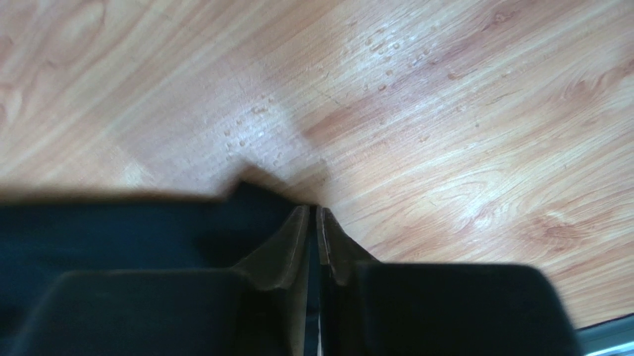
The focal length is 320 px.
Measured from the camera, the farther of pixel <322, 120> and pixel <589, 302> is pixel <589, 302>.
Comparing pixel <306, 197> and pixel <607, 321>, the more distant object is pixel <607, 321>.
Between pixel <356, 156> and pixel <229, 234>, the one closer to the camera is pixel <356, 156>.
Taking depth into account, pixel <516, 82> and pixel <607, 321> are 227 mm apart.
